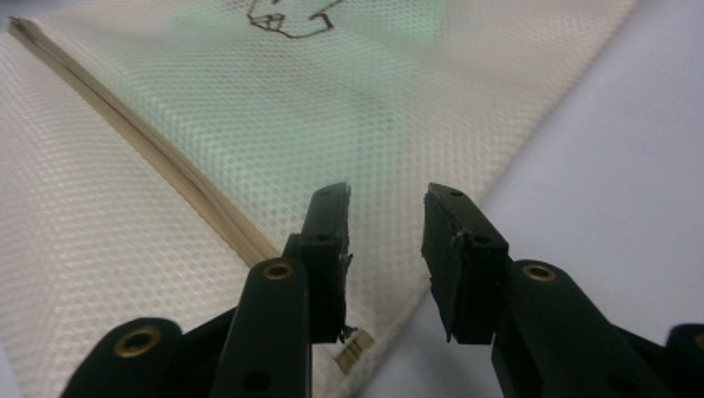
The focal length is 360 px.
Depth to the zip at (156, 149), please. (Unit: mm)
~163 mm.
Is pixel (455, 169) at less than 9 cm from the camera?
No.
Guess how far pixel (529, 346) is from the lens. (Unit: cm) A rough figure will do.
~6 cm.
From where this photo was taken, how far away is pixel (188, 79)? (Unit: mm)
~187 mm.
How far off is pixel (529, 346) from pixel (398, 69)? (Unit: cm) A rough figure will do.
~16 cm.
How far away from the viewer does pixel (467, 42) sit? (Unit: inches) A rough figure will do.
~8 in.
